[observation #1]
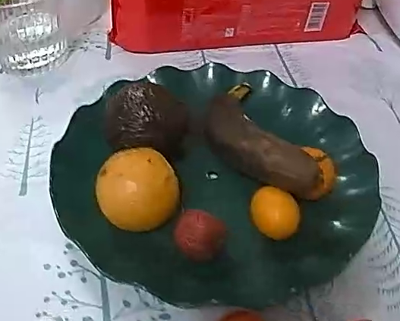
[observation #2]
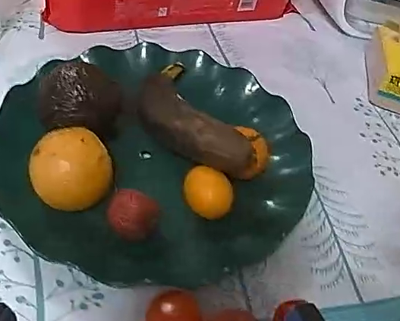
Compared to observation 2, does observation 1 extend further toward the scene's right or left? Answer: left
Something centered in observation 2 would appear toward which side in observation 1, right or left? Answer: right
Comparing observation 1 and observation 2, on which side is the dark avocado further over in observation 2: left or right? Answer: left
